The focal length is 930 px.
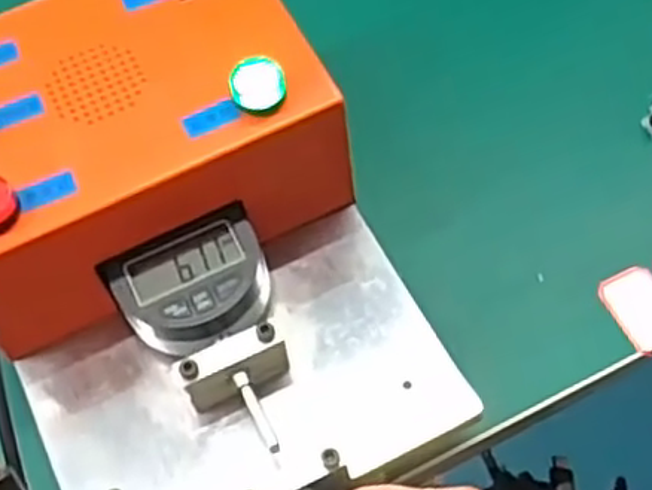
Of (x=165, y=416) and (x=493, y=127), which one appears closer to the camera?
(x=165, y=416)

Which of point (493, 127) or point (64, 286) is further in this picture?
point (493, 127)

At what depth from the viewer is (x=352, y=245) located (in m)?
0.379

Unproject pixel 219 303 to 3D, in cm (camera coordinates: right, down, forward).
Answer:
(-3.8, 2.1, 33.3)

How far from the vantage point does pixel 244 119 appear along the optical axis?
0.333 meters

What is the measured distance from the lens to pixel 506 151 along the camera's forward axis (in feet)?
1.438

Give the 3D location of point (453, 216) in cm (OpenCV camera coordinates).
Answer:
(5.8, -1.3, 42.4)

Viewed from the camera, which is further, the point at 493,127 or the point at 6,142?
the point at 493,127

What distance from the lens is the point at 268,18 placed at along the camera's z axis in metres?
0.356

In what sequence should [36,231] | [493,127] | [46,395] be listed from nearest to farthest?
[36,231] < [46,395] < [493,127]

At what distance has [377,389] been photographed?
0.345 m

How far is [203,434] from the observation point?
342 millimetres

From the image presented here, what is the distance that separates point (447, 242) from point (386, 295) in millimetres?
62

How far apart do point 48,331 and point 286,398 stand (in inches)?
3.90

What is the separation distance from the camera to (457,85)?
46.3 centimetres

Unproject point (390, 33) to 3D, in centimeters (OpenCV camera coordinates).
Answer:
(3.3, -10.7, 48.2)

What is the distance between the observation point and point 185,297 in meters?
0.335

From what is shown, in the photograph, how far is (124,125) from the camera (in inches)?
13.20

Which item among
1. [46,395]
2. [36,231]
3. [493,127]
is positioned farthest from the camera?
[493,127]

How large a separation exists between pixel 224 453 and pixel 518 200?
0.178 m

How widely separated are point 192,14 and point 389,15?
6.11 inches

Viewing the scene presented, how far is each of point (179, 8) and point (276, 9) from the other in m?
0.037

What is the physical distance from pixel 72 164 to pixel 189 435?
0.106m
